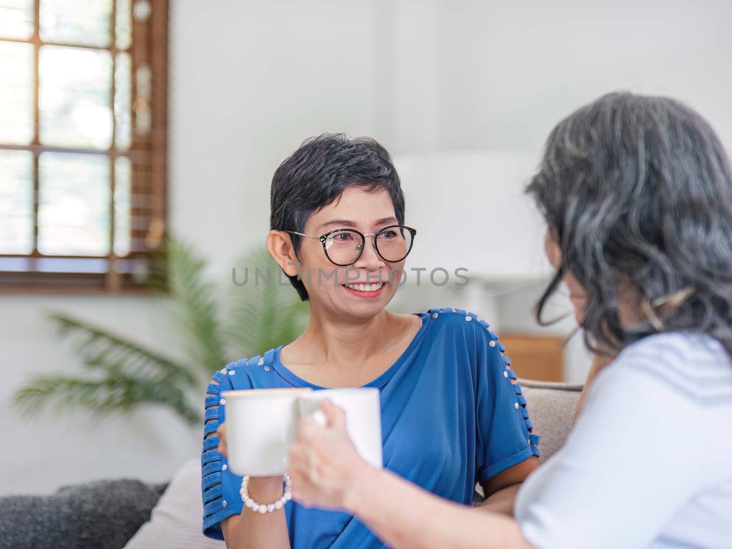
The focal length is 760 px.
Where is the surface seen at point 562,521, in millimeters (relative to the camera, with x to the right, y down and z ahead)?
(181, 227, 706)

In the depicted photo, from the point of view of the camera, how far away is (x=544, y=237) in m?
0.91

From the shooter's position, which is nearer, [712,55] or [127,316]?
[712,55]

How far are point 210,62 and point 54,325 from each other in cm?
142

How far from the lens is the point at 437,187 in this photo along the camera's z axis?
106 inches

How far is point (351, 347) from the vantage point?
138cm

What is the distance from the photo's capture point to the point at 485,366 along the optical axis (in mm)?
1345

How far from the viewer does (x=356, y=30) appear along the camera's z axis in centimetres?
388

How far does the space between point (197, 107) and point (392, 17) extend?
3.62ft

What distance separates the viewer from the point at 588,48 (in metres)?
3.06

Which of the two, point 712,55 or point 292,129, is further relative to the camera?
point 292,129

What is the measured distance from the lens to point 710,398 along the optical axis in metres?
0.75

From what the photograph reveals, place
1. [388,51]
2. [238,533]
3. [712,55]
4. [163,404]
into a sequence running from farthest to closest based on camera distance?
[388,51]
[163,404]
[712,55]
[238,533]

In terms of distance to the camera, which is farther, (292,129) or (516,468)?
(292,129)

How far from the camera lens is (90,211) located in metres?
3.42

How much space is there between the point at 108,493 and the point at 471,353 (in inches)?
37.2

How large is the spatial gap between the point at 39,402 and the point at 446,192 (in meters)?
1.98

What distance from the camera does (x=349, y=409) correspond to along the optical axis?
80 cm

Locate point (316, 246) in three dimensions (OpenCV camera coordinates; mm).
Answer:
(-86, -48, 1311)

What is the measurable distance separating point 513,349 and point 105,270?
1842 millimetres

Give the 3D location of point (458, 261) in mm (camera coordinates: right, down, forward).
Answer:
(316, -44, 2613)

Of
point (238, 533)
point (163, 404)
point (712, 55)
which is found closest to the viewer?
point (238, 533)

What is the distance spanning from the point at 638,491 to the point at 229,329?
9.28 feet
